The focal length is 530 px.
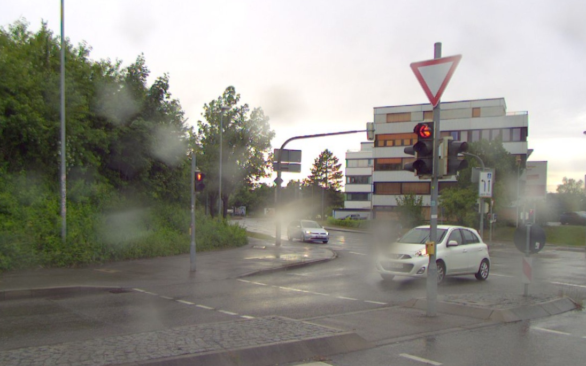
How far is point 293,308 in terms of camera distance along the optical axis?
347 inches

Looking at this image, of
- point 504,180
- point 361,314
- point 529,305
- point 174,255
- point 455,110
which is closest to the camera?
point 361,314

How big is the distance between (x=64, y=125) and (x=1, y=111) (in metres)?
2.18

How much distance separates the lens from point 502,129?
74176 millimetres

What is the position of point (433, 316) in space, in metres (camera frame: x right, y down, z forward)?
(2.15, 1.99, 8.29)

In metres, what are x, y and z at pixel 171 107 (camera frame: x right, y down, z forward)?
(-6.40, -3.82, 27.32)

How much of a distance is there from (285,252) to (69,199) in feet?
25.3

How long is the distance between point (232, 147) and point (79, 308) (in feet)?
110

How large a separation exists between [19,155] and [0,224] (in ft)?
14.2

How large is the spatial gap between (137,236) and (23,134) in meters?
5.06

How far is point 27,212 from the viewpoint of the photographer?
14.0 meters

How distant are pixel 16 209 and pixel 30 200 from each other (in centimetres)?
91

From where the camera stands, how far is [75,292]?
9.83m

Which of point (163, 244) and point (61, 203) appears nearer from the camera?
point (61, 203)

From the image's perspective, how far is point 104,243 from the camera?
1581cm

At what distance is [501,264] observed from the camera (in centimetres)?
1084

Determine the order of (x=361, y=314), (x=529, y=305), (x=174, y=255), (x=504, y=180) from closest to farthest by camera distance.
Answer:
(x=361, y=314) < (x=529, y=305) < (x=174, y=255) < (x=504, y=180)

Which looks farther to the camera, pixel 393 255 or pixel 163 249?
pixel 163 249

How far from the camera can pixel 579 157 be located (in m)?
39.6

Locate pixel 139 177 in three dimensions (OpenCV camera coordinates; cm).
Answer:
(-714, -27, 2396)

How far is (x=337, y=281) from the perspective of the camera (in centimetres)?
1287

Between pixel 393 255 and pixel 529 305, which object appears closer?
pixel 529 305

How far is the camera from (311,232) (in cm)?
3479
